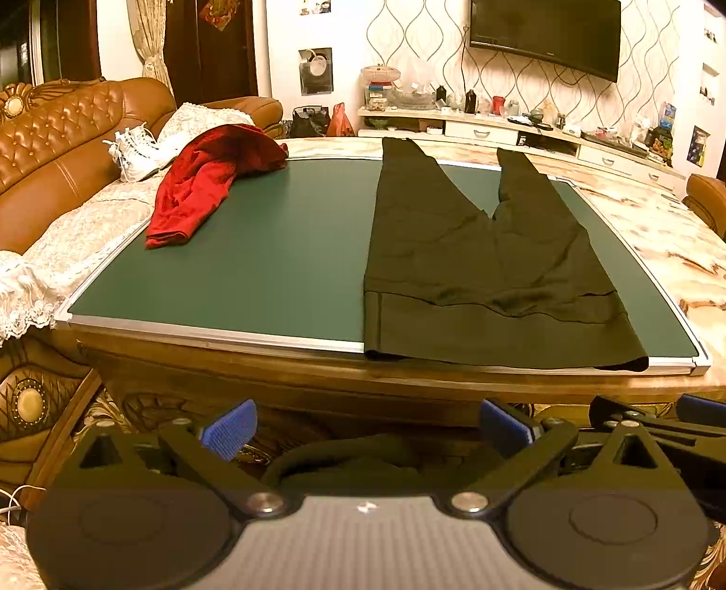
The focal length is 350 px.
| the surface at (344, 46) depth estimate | 208.2 cm. |
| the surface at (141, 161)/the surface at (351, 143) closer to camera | The surface at (351, 143). |
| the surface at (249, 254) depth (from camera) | 44.8 cm. |
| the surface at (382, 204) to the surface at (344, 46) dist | 227.3 cm. |
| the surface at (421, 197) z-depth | 56.6 cm. |
